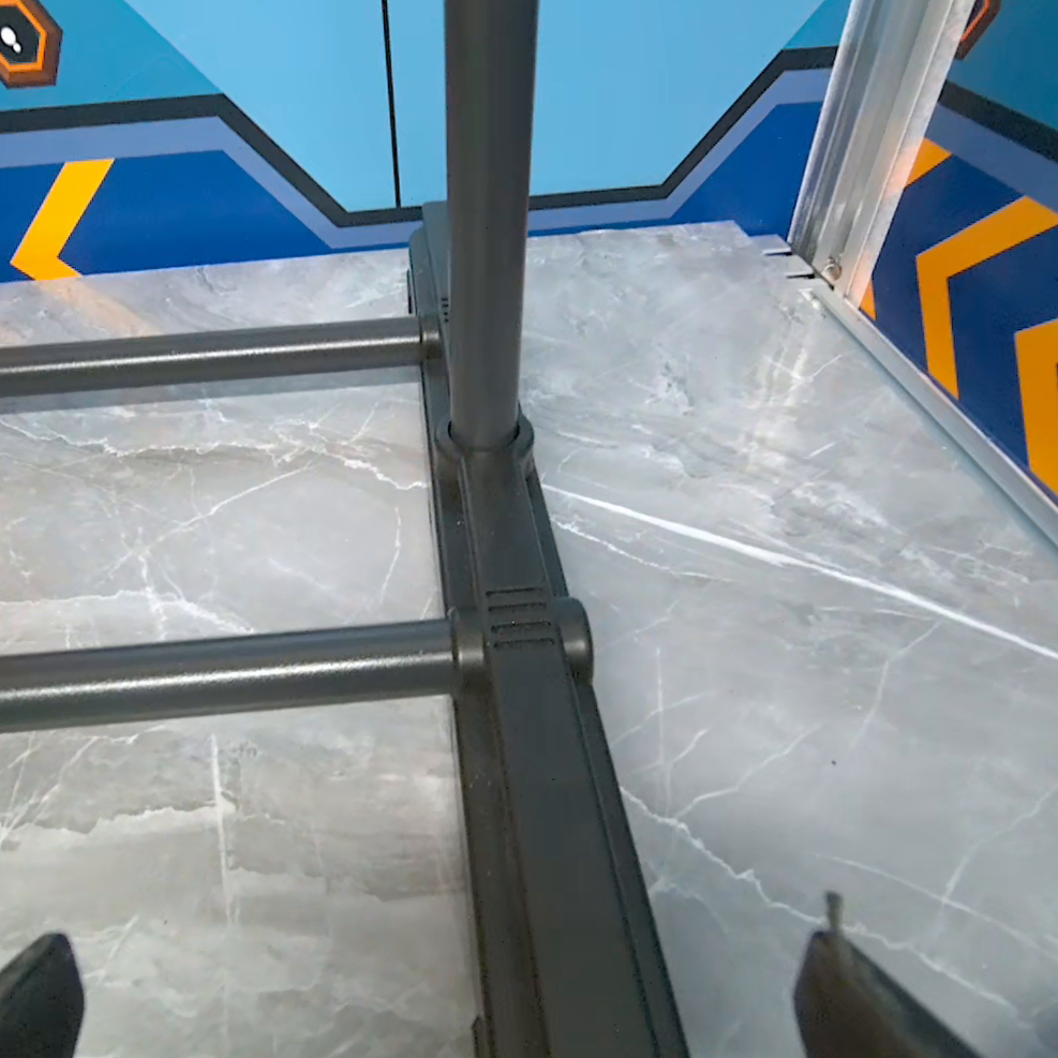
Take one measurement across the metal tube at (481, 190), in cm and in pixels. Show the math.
Real size ~ 2.1 cm
Endpoints: (448, 190), (529, 190)
Apparent size = 529 - 448 = 81 px
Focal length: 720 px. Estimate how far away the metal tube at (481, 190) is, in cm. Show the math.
Depth = focal length * real size / apparent size = 720 * 2.1 / 81 = 18.7 cm
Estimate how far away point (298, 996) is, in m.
0.17
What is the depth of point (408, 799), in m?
0.20
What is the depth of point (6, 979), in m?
0.08
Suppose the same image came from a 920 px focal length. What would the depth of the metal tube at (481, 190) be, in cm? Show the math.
Depth = focal length * real size / apparent size = 920 * 2.1 / 81 = 23.9 cm
